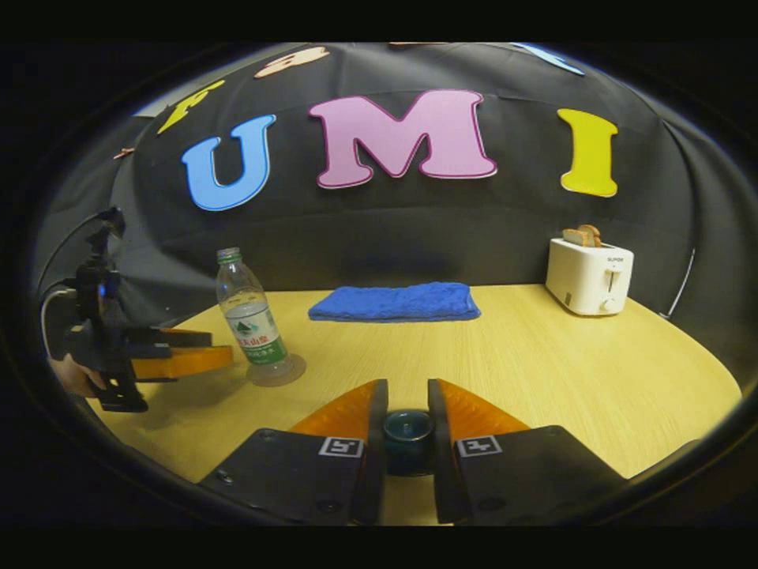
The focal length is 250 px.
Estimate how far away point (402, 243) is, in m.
0.566
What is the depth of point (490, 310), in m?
0.493
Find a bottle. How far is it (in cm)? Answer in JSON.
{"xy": [275, 366], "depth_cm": 30.6}
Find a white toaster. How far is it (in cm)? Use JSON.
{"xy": [588, 269], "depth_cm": 36.9}
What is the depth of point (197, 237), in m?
0.574
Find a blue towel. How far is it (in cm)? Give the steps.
Location: (437, 301)
Endpoints: (312, 307), (472, 300)
Span in the image = √((472 - 312)² + (307 - 300)²) = 160 px
Real span ≈ 34.7 cm
Distance = focal length · real span / span in the image = 250 · 34.7 / 160 = 54.2 cm
